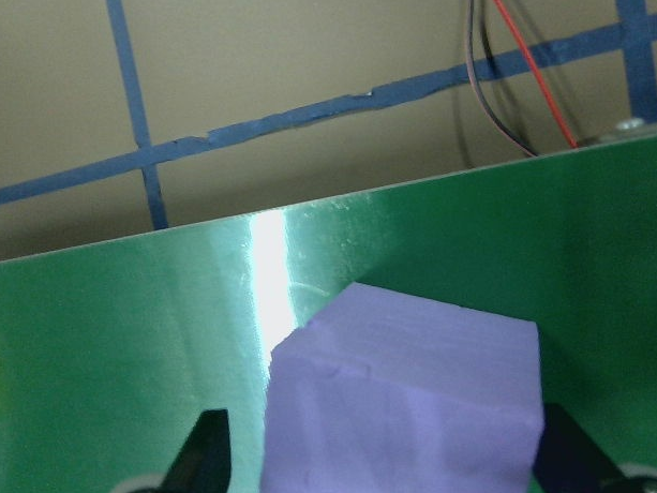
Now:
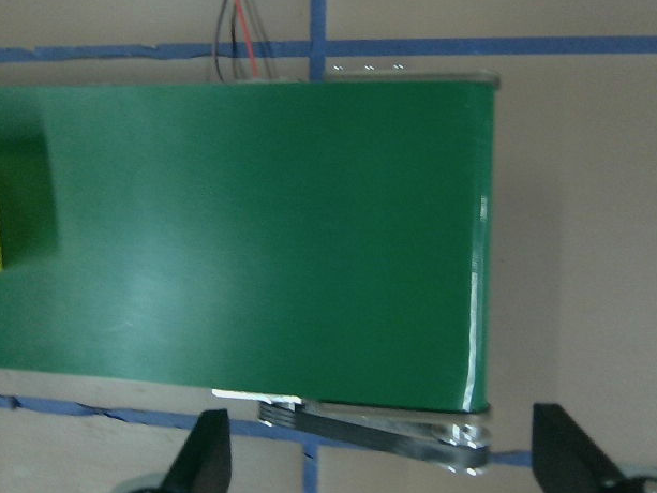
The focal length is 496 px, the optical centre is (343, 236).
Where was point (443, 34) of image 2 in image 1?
out of view
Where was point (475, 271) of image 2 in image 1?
out of view
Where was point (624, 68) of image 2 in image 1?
out of view
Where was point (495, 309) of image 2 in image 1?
out of view
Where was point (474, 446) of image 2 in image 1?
out of view
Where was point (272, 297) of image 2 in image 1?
out of view
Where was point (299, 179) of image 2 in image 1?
out of view
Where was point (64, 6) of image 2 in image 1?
[234, 70]
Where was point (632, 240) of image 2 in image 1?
out of view
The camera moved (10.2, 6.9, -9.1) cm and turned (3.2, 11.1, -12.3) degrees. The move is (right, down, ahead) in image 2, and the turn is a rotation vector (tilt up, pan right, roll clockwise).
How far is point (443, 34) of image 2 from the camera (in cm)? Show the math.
In image 1: out of view, so can't triangulate
Depth ≈ 29.2 cm
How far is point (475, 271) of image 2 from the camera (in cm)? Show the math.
In image 1: out of view, so can't triangulate
Depth ≈ 22.7 cm
